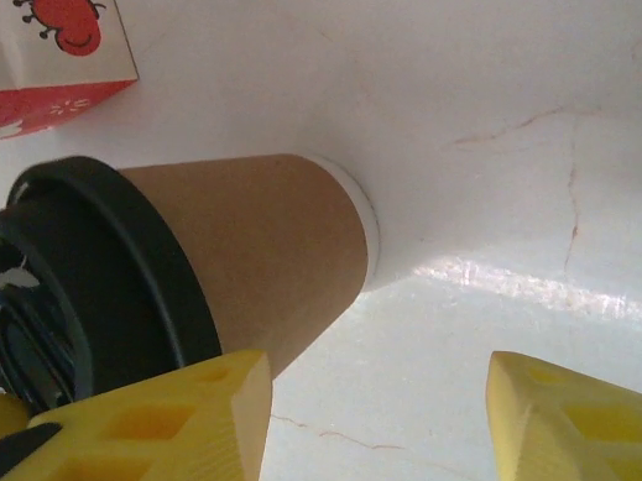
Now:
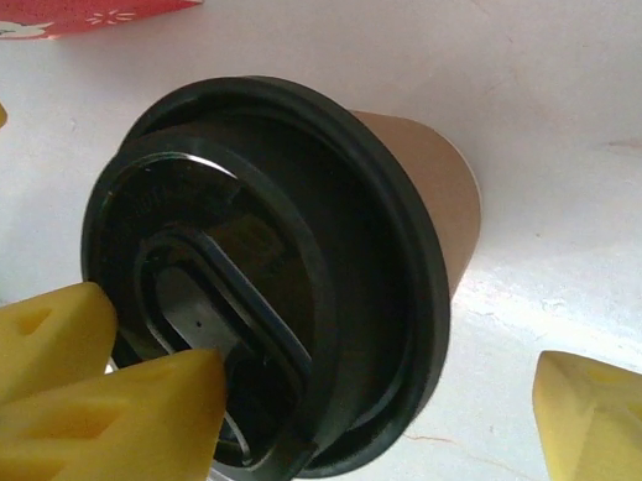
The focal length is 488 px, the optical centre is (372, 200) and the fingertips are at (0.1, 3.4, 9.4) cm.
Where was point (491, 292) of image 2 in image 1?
[399, 301]
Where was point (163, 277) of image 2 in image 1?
[11, 330]
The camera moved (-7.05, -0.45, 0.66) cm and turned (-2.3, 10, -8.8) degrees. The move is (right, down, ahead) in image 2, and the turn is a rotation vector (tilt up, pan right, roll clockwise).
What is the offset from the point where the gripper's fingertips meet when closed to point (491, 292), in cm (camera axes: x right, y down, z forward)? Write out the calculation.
Same point in image 1: (399, 301)
Lens distortion: small
Without the rotation = (399, 301) rotated by (2.3, -10, 8.8) degrees = (300, 278)
Shift in x = 300 - 491 = -191 px
Pixels from centre = 300 - 372 = -72 px
Depth = (focal length · move right - pixels from centre · move ahead) / shift = (488 · (-7.05) - (-72) · 0.66) / (-191) = (-3440.4 - (-47.52)) / (-191) = -3392.88 / (-191) = 17.8 cm
Right of the camera = (x - centre x) · depth / focal length = (491 - 372) · 17.8 / 488 = 4.3 cm
Down from the camera = (y - centre y) · depth / focal length = (292 - 200) · 17.8 / 488 = 3.4 cm
Offset = (right, down, depth) - fingertips = (4.3, 3.4, 17.8) - (0.1, 3.4, 9.4) = (4.2, 0.0, 8.4) cm
Between the fingers? no
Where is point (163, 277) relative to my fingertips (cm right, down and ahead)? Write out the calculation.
Same point in image 1: (11, 330)
Lens distortion: small
Without the rotation = (11, 330) rotated by (2.3, -10, 8.8) degrees = (-156, 257)
Shift in x = -156 - 163 = -319 px
Pixels from centre = -156 - 372 = -528 px
Depth = (focal length · move right - pixels from centre · move ahead) / shift = (488 · (-7.05) - (-528) · 0.66) / (-319) = (-3440.4 - (-348.48)) / (-319) = -3091.92 / (-319) = 9.7 cm
Right of the camera = (x - centre x) · depth / focal length = (163 - 372) · 9.7 / 488 = -4.2 cm
Down from the camera = (y - centre y) · depth / focal length = (277 - 200) · 9.7 / 488 = 1.5 cm
Offset = (right, down, depth) - fingertips = (-4.2, 1.5, 9.7) - (0.1, 3.4, 9.4) = (-4.3, -1.9, 0.3) cm
Between the fingers? maybe
